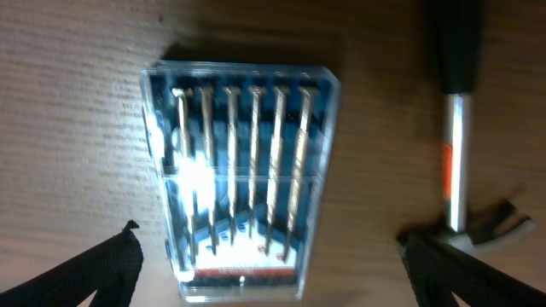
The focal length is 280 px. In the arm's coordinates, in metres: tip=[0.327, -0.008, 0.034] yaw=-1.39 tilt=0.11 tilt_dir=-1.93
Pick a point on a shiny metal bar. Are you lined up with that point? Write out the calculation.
Shiny metal bar: pixel (281, 90)
Going straight down, the gripper lands at: (262, 185)
Gap right in the picture ≈ 0.008 m
Gap up in the picture ≈ 0.046 m
Picture right, in the arm's axes = (cos(yaw), sin(yaw)) = (cos(-1.39), sin(-1.39)) = (0.180, -0.984)
Picture up, in the arm's axes = (-sin(yaw), cos(yaw)) = (0.984, 0.180)
Move = gap right × picture right + gap up × picture up = 0.008 × (0.180, -0.984) + 0.046 × (0.984, 0.180) = (0.047, 0.000) m
New position = tip + move = (0.327, -0.008) + (0.047, 0.000) = (0.374, -0.008) m
Length of the move = √(0.047² + 0.000²) = 0.047 m
Lined up (within 0.02 m)? 0.047 ≥ 0.02, so no
